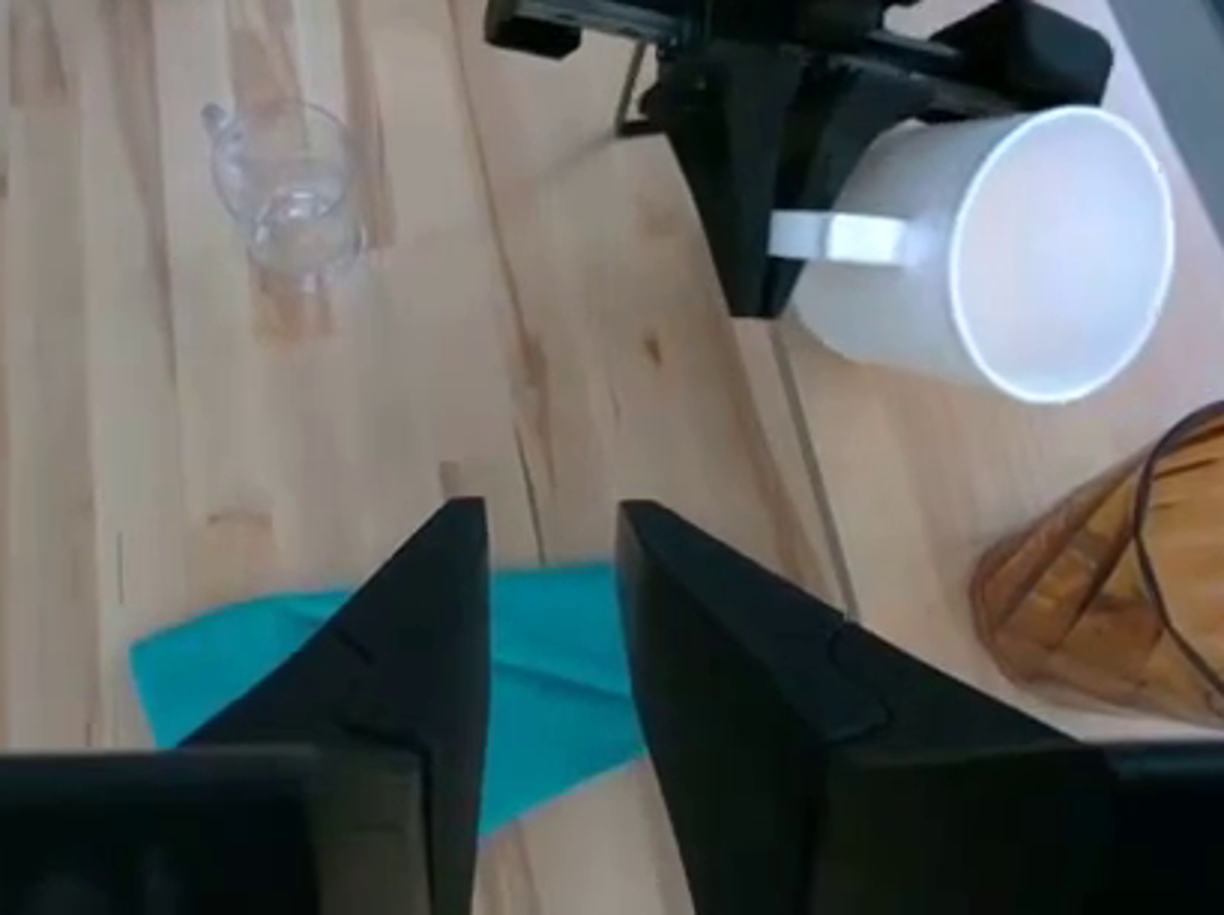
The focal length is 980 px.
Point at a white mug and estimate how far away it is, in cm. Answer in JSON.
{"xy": [989, 246], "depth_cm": 27.8}
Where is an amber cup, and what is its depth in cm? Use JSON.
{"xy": [1216, 596], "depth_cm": 30.7}
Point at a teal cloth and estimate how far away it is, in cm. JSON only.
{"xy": [564, 731], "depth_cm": 45.7}
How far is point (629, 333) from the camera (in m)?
0.54
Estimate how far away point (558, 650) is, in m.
0.47
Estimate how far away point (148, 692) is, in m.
0.46
